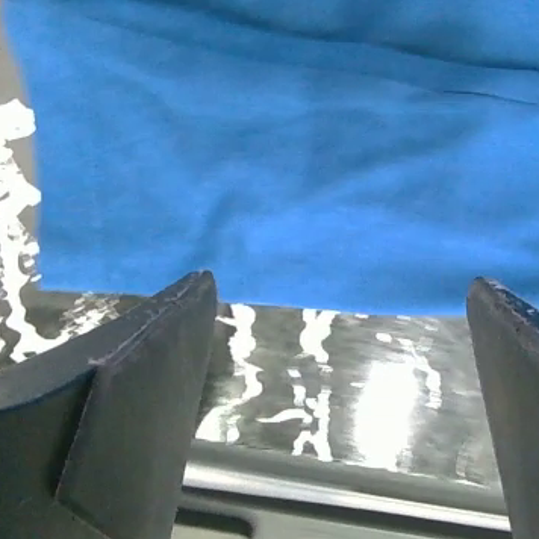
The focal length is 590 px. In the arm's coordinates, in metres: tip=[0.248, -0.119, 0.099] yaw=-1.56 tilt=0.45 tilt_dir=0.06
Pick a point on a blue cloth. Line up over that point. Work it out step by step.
Blue cloth: pixel (348, 79)
Spot straight below the gripper: (349, 182)
Gap right in the image ≈ 0.000 m
Gap up in the image ≈ 0.039 m
Image right, in the arm's axes = (cos(yaw), sin(yaw)) = (cos(-1.56), sin(-1.56)) = (0.011, -1.000)
Image up, in the arm's axes = (-sin(yaw), cos(yaw)) = (1.000, 0.011)
Move = gap right * image right + gap up * image up = 0.000 * (0.011, -1.000) + 0.039 * (1.000, 0.011) = (0.039, 0.000) m
New position = tip + move = (0.248, -0.119) + (0.039, 0.000) = (0.287, -0.119) m
Length of the move = sqrt(0.039^2 + 0.000^2) = 0.039 m
Lined up already (within 0.02 m)? 0.039 >= 0.02, so no
